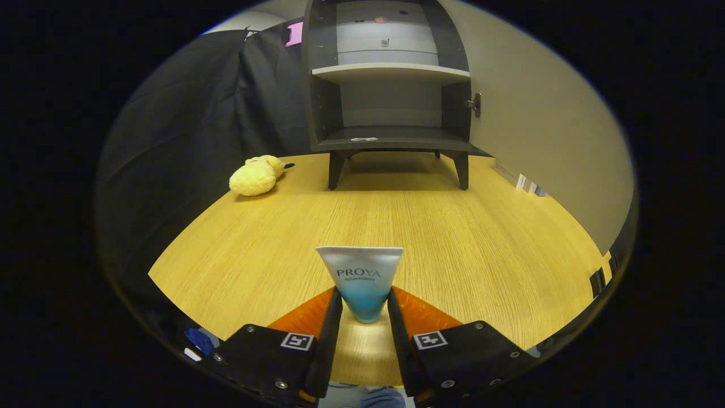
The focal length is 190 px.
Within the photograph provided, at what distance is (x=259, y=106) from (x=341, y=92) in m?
0.639

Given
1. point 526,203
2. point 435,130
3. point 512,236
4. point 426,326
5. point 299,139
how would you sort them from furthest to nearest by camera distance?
1. point 299,139
2. point 435,130
3. point 526,203
4. point 512,236
5. point 426,326

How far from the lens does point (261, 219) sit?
32.8 cm

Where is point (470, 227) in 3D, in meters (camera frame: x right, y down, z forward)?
(0.173, 0.031, 0.274)

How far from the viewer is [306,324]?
0.274 feet

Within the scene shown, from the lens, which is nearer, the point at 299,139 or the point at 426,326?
the point at 426,326

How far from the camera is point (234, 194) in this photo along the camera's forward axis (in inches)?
17.38

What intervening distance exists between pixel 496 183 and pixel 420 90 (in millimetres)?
397

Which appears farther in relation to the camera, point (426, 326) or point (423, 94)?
point (423, 94)

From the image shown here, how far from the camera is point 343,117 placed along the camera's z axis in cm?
52.7

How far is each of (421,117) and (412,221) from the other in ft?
1.417

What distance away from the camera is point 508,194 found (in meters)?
0.369

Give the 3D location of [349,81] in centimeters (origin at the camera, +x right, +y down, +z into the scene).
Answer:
(-5.2, -44.2, 42.1)

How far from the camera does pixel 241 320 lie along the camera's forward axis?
14.3 centimetres

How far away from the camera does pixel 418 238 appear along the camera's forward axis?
26.3 centimetres

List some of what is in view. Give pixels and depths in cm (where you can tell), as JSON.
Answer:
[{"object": "yellow plush", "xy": [255, 177], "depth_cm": 38.6}, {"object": "dark cabinet", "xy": [391, 85], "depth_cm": 44.7}, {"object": "tube", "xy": [361, 280]}, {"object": "wooden bench", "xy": [453, 238], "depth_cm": 25.7}]

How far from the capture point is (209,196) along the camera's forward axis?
2.204ft

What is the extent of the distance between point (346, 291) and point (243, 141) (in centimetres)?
111.3
